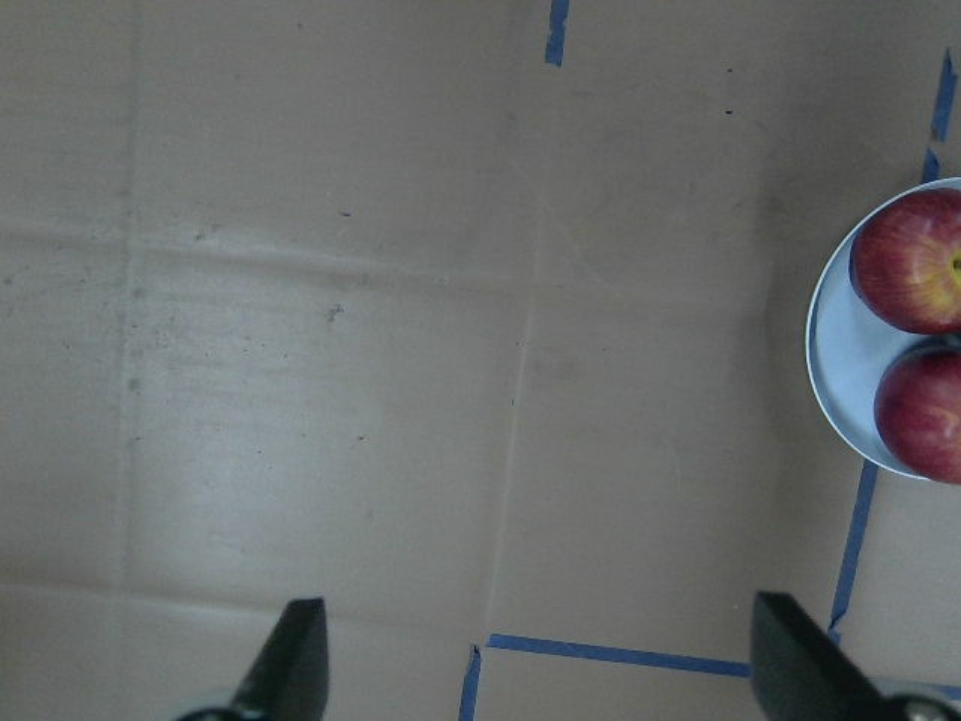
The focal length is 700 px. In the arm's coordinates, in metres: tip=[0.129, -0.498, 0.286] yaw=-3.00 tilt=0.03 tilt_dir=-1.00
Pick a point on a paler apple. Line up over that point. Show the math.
Paler apple: at (906, 251)
Spot straight below the gripper: (509, 413)
Error right in the picture ≈ 0.204 m
Error up in the picture ≈ 0.092 m
Picture right, in the arm's axes = (cos(yaw), sin(yaw)) = (cos(-3.00), sin(-3.00)) = (-0.990, -0.141)
Picture up, in the arm's axes = (-sin(yaw), cos(yaw)) = (0.141, -0.990)
Move = error right * picture right + error up * picture up = 0.204 * (-0.990, -0.141) + 0.092 * (0.141, -0.990) = (-0.189, -0.120) m
Goal = tip + move = (0.129, -0.498) + (-0.189, -0.120) = (-0.060, -0.618) m
Distance to move = sqrt((-0.189)^2 + (-0.120)^2) = 0.224 m
Lined up to begin with (within 0.02 m)? 0.224 >= 0.02, so no
